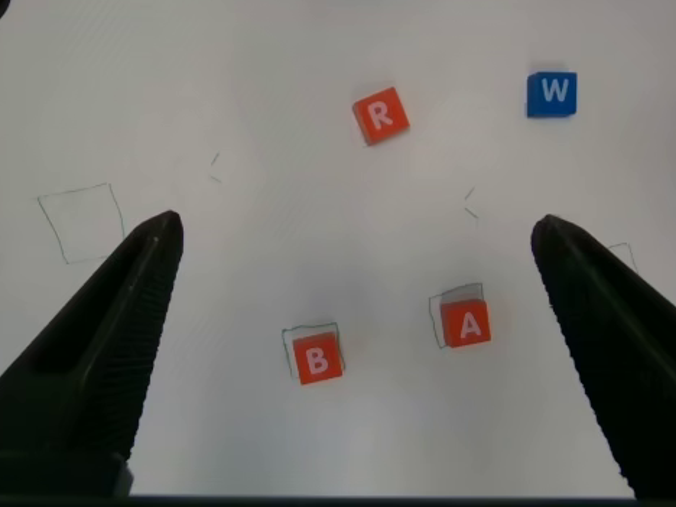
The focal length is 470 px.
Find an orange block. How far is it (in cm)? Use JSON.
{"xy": [382, 122], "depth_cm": 31.8}
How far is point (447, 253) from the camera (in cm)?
34.3
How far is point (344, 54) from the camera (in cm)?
32.9
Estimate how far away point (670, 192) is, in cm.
35.7
